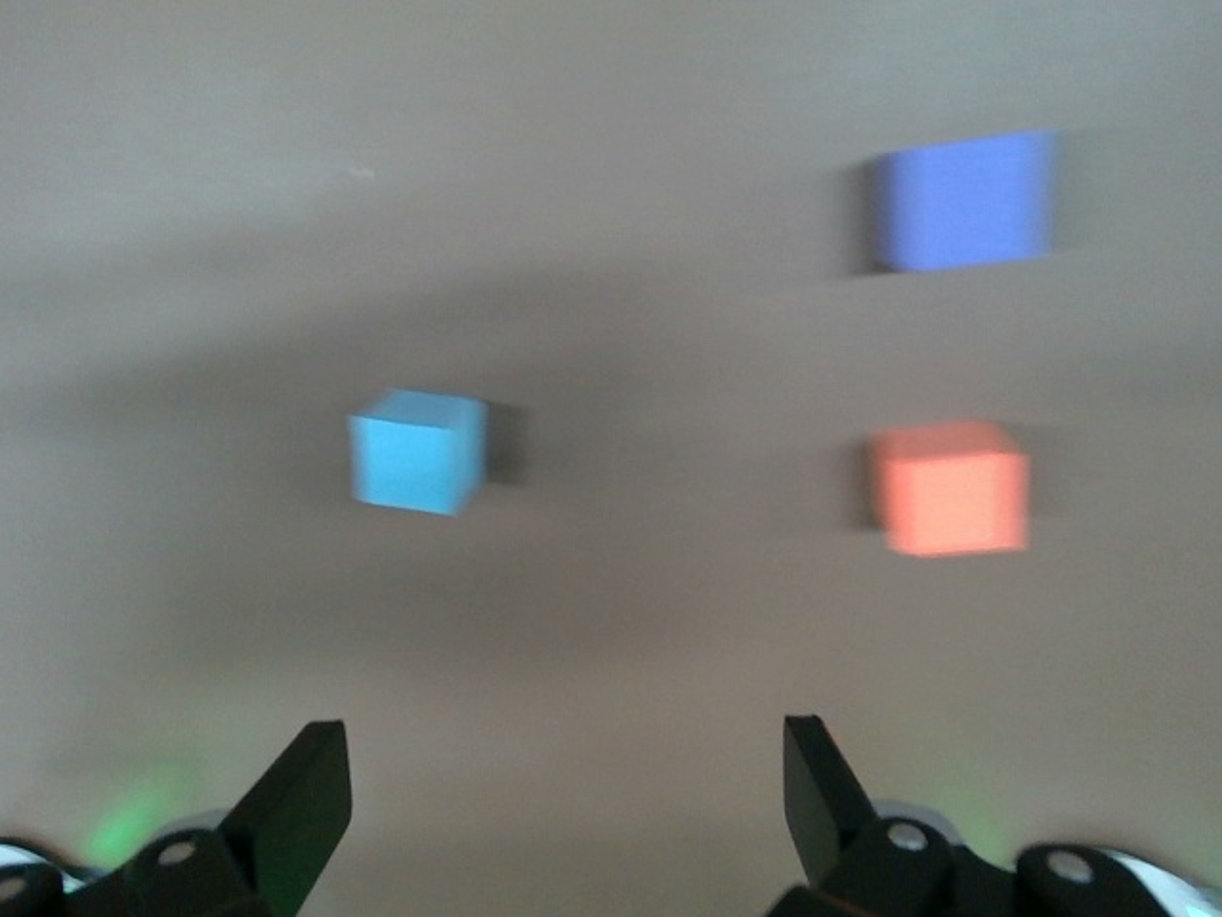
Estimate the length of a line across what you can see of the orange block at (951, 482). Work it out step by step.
Actual span ≈ 8.0 cm
Endpoints: (947, 424), (956, 552)
Span in the image = √((956 − 947)² + (552 − 424)²) = 128 px
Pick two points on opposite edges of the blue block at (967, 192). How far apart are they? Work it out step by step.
Actual span ≈ 5.9 cm
Endpoints: (961, 142), (976, 263)
Span in the image = √((976 − 961)² + (263 − 142)²) = 122 px
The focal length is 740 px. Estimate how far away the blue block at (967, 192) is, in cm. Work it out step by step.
Distance = focal length × actual span ÷ span in the image = 740 × 5.9 ÷ 122 = 35.8 cm
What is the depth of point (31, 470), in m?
0.57
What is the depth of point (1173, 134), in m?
0.39
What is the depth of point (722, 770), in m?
0.60
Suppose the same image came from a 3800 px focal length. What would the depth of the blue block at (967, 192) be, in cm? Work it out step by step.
Distance = focal length × actual span ÷ span in the image = 3800 × 5.9 ÷ 122 = 183.8 cm
